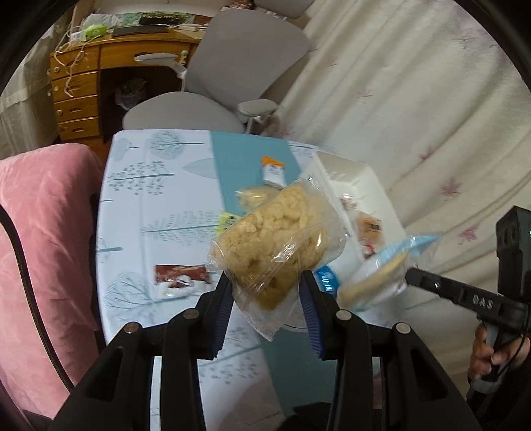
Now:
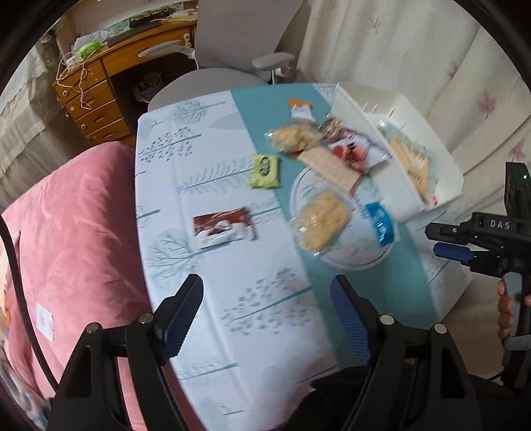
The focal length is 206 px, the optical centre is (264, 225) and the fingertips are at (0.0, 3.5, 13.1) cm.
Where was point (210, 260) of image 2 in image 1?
[168, 311]
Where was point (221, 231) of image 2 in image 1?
[182, 286]
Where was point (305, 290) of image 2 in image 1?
[255, 348]
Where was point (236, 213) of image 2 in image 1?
[198, 270]
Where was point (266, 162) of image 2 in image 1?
[232, 222]
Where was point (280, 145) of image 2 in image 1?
[248, 207]
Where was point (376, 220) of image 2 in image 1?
[325, 281]
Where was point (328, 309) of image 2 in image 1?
[274, 365]
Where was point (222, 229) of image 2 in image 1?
[182, 284]
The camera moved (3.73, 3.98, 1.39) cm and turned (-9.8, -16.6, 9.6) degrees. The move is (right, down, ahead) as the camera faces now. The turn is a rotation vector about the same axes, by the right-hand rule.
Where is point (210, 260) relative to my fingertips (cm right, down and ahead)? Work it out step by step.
In image 1: (168, 311)
Lens distortion: too large to triangulate
Estimated depth ≈ 27.5 cm
Right of the camera ≈ -7.5 cm
Down from the camera ≈ 4.8 cm
Offset = (right, down, depth) − fingertips = (-7.5, 4.8, 27.5) − (0.0, 3.5, 13.1) = (-7.5, 1.3, 14.4) cm
Between the fingers? no
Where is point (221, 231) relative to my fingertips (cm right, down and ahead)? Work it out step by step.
In image 1: (182, 286)
Lens distortion: too large to triangulate
Estimated depth ≈ 27.8 cm
Right of the camera = (x − centre x) × depth ÷ focal length = (221 − 264) × 27.8 ÷ 206 = -5.8 cm
Down from the camera = (y − centre y) × depth ÷ focal length = (231 − 225) × 27.8 ÷ 206 = 0.8 cm
Offset = (right, down, depth) − fingertips = (-5.8, 0.8, 27.8) − (0.0, 3.5, 13.1) = (-5.8, -2.7, 14.7) cm
Between the fingers? no
